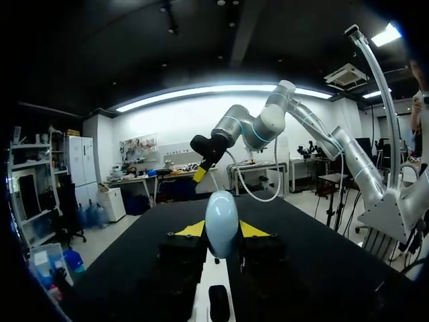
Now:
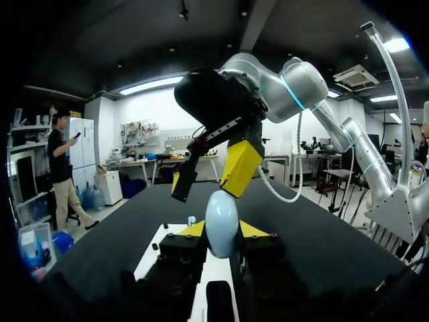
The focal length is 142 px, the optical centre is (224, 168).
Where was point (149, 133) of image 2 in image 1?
[147, 149]
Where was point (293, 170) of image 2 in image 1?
[292, 176]
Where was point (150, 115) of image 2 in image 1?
[148, 130]
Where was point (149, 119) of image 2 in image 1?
[147, 135]
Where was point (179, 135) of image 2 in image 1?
[177, 150]
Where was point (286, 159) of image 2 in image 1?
[284, 166]
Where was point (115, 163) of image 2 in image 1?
[116, 180]
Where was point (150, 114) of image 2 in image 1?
[148, 130]
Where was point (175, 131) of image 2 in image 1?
[174, 146]
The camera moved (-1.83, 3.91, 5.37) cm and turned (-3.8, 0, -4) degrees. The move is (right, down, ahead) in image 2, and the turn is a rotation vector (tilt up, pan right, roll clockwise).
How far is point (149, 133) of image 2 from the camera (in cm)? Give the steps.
Match in image 1: (147, 149)
Lens distortion: too large to triangulate
Depth: about 289.3 cm
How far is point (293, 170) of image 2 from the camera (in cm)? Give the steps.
Match in image 1: (292, 176)
Lens distortion: too large to triangulate
Depth: about 285.3 cm
